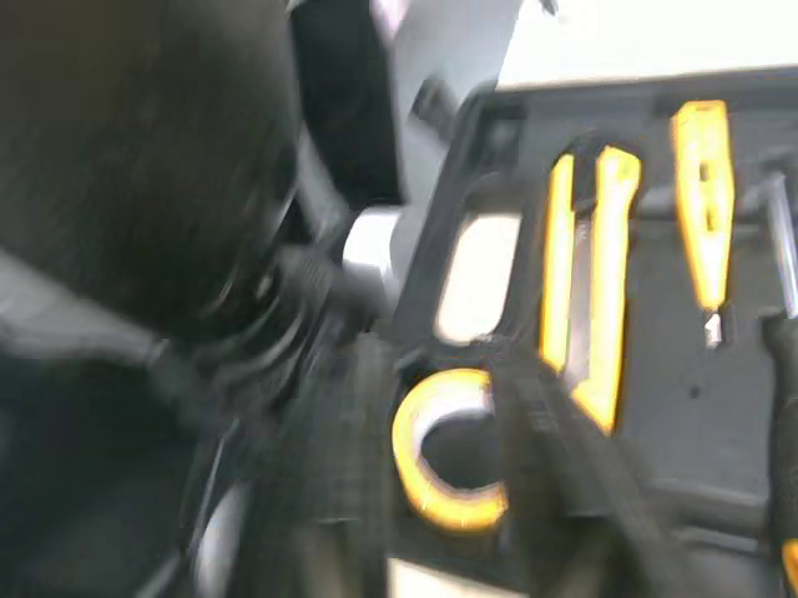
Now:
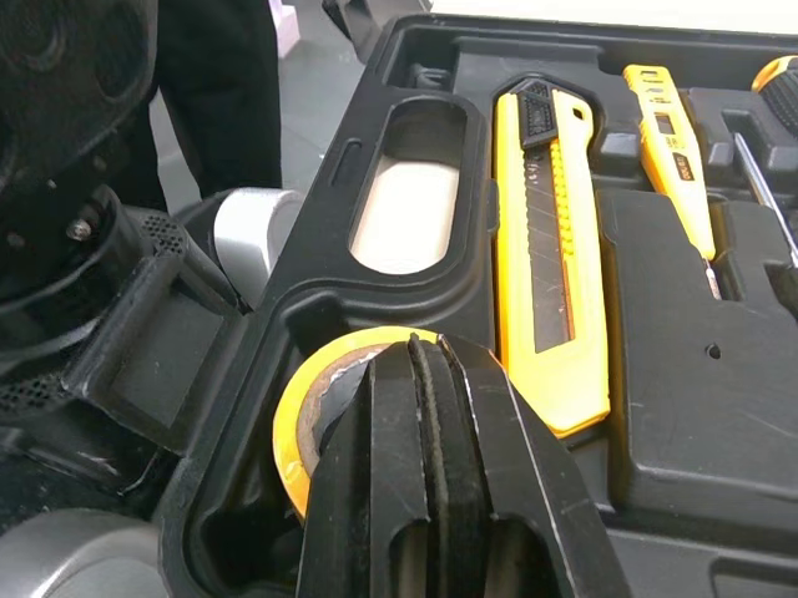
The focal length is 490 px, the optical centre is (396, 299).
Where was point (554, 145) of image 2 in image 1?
[595, 211]
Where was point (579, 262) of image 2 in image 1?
[599, 323]
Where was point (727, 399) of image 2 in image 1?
[697, 427]
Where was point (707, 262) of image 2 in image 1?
[714, 310]
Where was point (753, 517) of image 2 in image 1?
[703, 509]
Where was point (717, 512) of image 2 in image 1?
[678, 504]
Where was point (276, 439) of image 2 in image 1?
[394, 449]
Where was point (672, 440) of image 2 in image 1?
[649, 456]
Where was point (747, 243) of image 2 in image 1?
[748, 295]
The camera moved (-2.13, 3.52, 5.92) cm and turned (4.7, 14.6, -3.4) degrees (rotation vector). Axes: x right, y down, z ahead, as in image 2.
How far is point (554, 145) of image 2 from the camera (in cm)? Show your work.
Same point in image 1: (595, 211)
Lens distortion: small
Corrected for the turn = (595, 211) rotated by (-4.7, -14.6, 3.4) degrees = (463, 264)
Disparity in y = 264 - 145 = 119 px
Pixels from centre = 264 - 299 = -35 px
Depth = (focal length · move down - pixels from centre · move ahead) / disparity = (490 · 3.52 - (-35) · 5.92) / 119 = (1724.8 - (-207.2)) / 119 = 1932 / 119 = 16.2 cm
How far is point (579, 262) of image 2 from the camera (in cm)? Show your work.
Same point in image 1: (599, 323)
Lens distortion: small
Corrected for the turn = (599, 323) rotated by (-4.7, -14.6, 3.4) degrees = (462, 368)
Disparity in x = 462 - 579 = -117 px
Pixels from centre = 462 - 396 = 66 px
Depth = (focal length · move right - pixels from centre · move ahead) / disparity = (490 · (-2.13) - 66 · 5.92) / (-117) = (-1043.7 - 390.72) / (-117) = -1434.42 / (-117) = 12.3 cm
